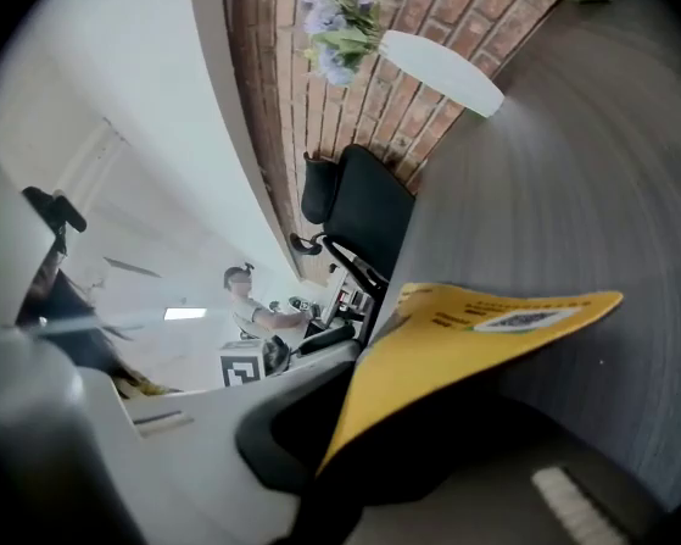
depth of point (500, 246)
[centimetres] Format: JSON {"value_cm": 13}
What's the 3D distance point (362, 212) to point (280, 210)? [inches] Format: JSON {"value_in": 33}
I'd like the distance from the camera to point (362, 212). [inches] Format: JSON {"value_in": 27}
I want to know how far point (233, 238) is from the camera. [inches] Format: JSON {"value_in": 90}
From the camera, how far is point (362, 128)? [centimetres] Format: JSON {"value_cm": 49}
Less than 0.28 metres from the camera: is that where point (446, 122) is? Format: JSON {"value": false}
